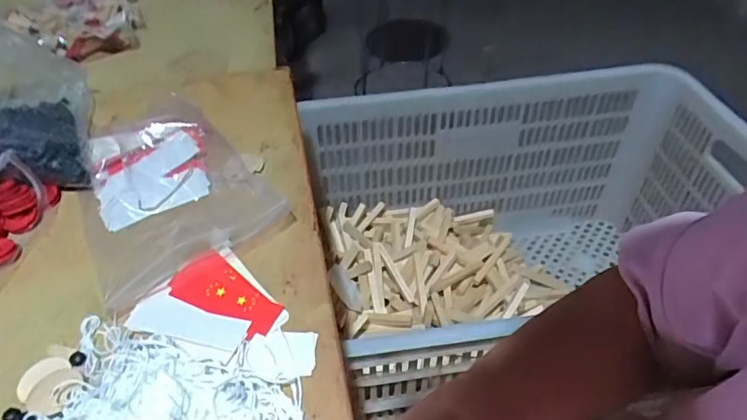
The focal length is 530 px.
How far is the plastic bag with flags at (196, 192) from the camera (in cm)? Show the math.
Edges: (104, 303), (282, 197)
Actual span ≈ 18.9 cm
Span in pixels = √((282 - 104)² + (303 - 197)²) = 207 px
Distance from the camera = focal length · actual span / span in pixels = 530 · 18.9 / 207 = 48.4 cm
